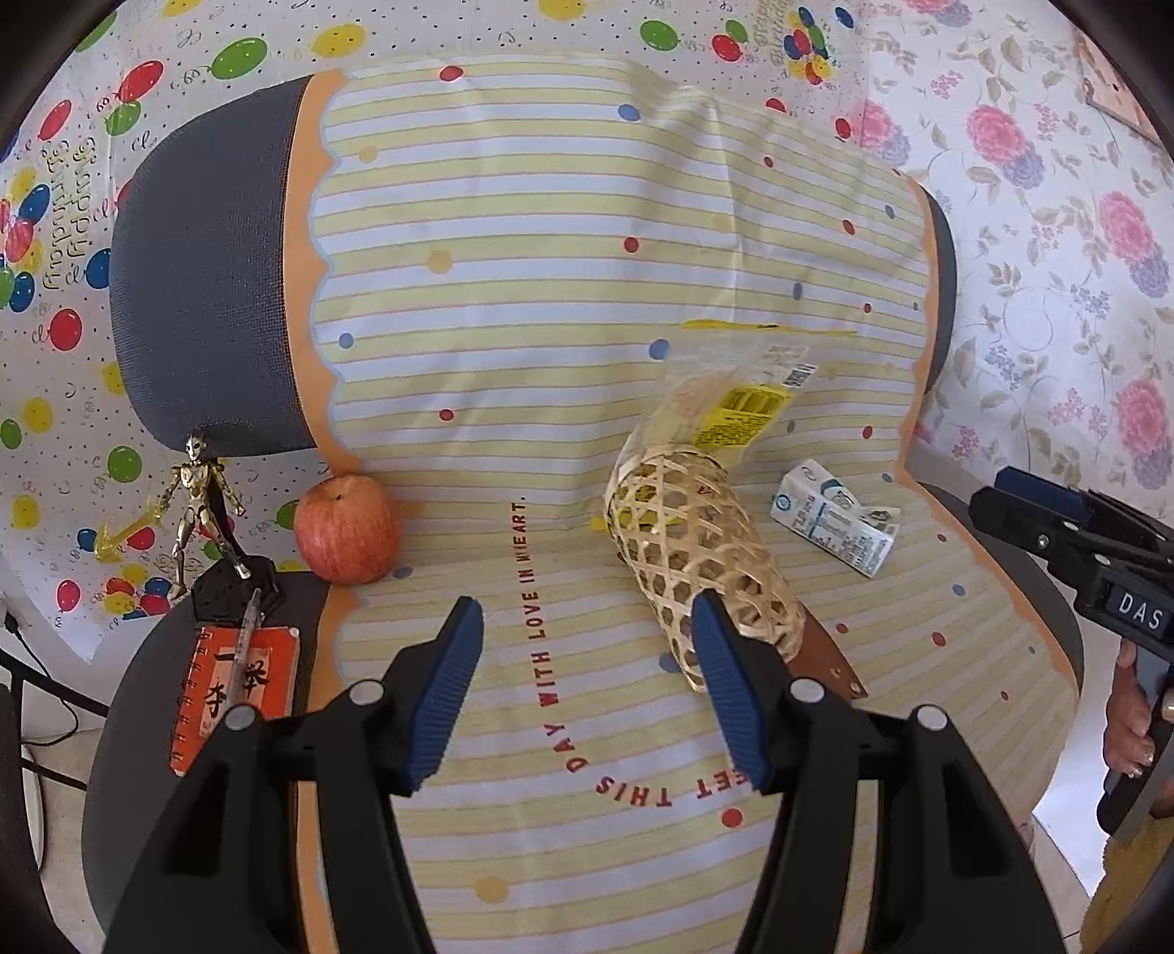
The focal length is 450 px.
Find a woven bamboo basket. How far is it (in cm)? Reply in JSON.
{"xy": [682, 531], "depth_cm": 22.9}
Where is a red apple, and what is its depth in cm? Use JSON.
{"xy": [344, 521], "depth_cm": 25.4}
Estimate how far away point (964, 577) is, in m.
0.305
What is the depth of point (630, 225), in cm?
23.5
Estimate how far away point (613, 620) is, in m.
0.260
